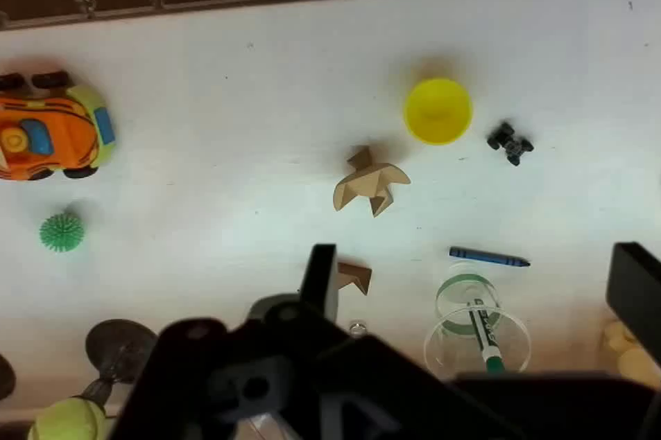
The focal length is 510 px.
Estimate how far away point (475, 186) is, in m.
0.506
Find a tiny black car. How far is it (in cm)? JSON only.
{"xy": [511, 144], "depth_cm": 47.3}
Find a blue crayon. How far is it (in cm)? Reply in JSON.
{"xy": [488, 258], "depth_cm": 53.1}
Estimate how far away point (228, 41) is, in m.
0.457
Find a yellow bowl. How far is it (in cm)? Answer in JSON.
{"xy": [439, 111], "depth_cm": 45.4}
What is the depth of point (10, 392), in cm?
64.7
